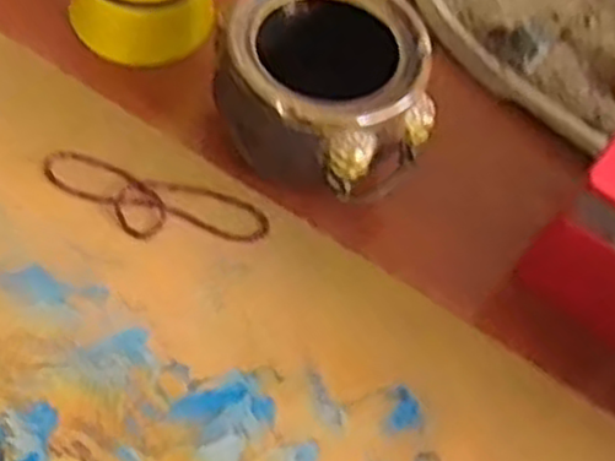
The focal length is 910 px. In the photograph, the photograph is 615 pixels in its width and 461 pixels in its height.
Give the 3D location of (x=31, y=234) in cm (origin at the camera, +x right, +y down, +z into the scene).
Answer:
(-18.2, 0.3, 57.7)

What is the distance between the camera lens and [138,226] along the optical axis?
592mm

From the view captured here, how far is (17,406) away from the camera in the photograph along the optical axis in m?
0.521

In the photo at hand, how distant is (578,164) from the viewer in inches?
26.19

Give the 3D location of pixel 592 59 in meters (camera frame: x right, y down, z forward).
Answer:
(0.201, -0.125, 0.699)

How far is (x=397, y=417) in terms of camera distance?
22.30 inches

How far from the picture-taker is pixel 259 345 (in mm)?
569

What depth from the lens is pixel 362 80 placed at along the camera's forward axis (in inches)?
23.72

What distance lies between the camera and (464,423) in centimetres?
57.1

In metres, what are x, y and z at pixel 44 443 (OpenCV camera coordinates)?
(-0.153, 0.124, 0.515)

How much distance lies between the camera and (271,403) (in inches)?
21.78

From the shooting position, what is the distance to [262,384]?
558 millimetres

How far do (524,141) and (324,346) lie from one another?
0.710ft
